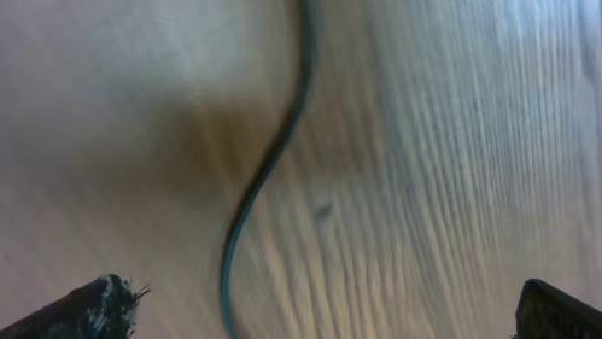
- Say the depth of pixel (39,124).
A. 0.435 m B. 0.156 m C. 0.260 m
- B.
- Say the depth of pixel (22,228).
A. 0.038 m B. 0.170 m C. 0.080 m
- B.
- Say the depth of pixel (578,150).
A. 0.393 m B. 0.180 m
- B.
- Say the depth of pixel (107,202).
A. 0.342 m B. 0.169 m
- B.
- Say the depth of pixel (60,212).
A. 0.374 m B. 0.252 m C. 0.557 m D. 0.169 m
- D.
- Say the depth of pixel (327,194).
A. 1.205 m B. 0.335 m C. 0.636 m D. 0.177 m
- D.
